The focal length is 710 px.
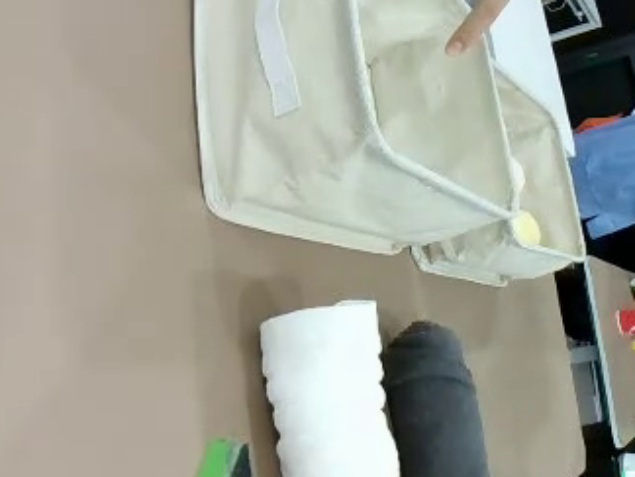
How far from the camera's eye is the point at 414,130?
0.711m

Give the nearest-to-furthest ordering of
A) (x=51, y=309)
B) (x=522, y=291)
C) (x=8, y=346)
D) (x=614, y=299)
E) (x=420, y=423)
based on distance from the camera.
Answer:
1. (x=8, y=346)
2. (x=51, y=309)
3. (x=420, y=423)
4. (x=522, y=291)
5. (x=614, y=299)

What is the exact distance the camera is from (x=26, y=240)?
1.175 feet

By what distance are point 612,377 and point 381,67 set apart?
165.1cm

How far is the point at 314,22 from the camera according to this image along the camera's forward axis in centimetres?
45.5

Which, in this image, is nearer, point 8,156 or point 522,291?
point 8,156

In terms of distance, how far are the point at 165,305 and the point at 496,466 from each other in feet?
1.729

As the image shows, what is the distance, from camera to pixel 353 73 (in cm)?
43.1

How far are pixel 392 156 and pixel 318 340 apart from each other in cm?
13.0

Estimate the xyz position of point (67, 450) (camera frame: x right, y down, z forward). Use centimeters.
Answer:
(-13.4, 10.8, 34.6)

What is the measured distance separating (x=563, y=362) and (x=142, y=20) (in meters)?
0.930

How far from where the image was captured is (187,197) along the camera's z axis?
0.474 meters

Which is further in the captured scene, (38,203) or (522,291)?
(522,291)

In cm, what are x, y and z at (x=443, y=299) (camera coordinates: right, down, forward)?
(14.1, 6.8, 78.4)

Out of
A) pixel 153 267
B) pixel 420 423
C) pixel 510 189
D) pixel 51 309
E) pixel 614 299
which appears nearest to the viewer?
pixel 51 309

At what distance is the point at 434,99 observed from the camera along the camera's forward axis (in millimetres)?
704

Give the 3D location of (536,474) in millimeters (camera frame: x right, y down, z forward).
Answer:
(295, 327, 911)

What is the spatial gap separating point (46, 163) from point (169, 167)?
10.2 cm

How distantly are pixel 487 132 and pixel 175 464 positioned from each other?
0.438 m

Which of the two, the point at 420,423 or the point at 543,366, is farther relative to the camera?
the point at 543,366

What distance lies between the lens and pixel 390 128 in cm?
72.3

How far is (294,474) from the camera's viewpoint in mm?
451

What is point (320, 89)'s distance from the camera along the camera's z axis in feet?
1.461
